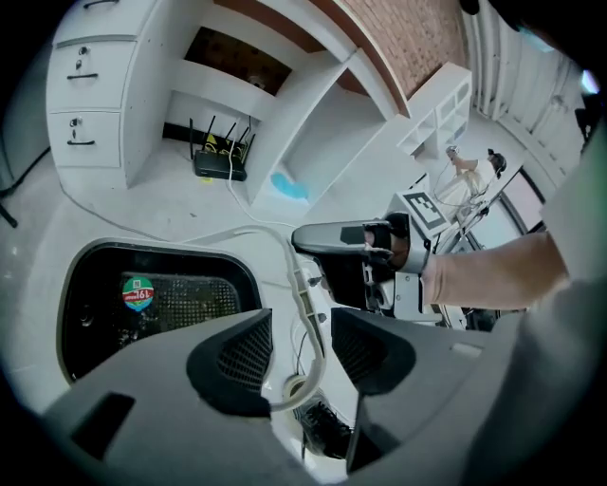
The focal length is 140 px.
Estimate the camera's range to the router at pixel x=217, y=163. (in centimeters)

59.3 cm

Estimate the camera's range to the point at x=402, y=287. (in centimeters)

11.8 cm

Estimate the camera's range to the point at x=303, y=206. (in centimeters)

77.2 cm

